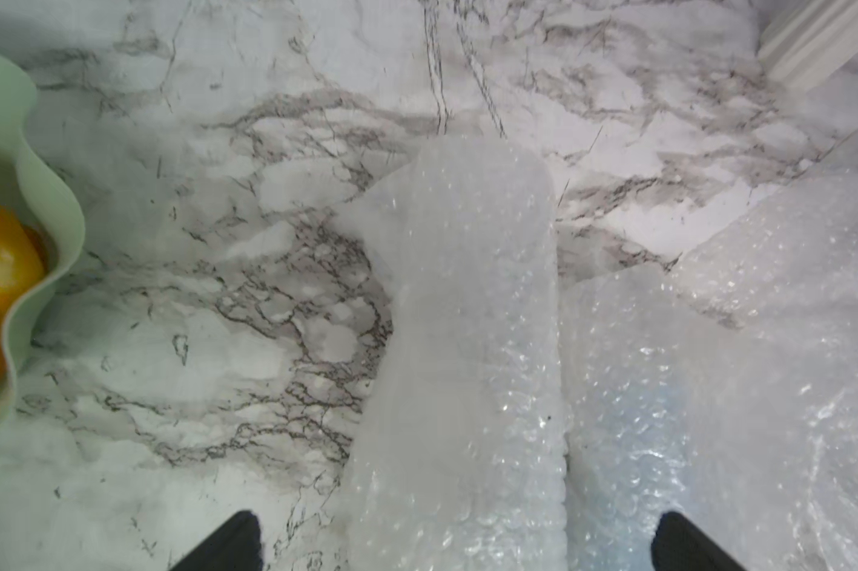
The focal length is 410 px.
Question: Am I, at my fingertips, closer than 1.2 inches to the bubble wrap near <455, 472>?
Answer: No

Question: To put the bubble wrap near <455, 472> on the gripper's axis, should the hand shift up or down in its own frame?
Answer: Down

